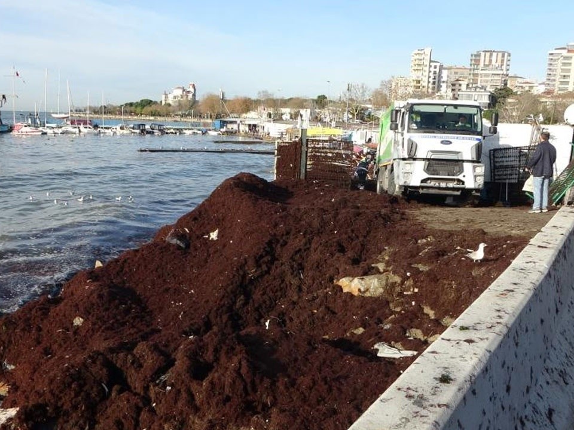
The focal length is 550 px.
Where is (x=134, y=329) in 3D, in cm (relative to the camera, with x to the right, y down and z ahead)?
(-195, 146, 702)

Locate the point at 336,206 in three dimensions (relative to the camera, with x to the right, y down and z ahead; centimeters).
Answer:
(102, -17, 1141)

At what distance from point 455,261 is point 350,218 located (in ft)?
9.54

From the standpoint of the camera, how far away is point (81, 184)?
32289 mm

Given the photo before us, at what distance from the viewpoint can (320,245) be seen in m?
8.67

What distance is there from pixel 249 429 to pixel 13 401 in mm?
3171

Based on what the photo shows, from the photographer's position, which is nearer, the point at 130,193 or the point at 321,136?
the point at 130,193

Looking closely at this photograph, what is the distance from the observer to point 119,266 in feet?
30.4

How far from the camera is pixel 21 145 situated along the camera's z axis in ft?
219

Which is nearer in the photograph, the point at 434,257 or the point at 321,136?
the point at 434,257

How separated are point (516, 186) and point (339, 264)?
1061 centimetres

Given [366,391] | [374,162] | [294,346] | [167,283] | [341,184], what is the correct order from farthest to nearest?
[374,162] → [341,184] → [167,283] → [294,346] → [366,391]

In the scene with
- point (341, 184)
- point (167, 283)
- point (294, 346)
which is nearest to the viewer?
point (294, 346)

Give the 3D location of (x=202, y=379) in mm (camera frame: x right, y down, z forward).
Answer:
(-747, 1463, 4896)

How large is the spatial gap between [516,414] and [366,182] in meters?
19.0

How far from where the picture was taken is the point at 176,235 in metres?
10.3

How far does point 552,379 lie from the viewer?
439 cm

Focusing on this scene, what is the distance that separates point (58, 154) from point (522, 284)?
190 feet

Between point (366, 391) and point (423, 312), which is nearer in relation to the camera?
point (366, 391)

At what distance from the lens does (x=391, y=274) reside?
7351 mm

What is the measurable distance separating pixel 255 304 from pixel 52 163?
1707 inches

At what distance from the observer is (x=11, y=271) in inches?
511

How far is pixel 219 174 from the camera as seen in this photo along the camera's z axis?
42.3 m
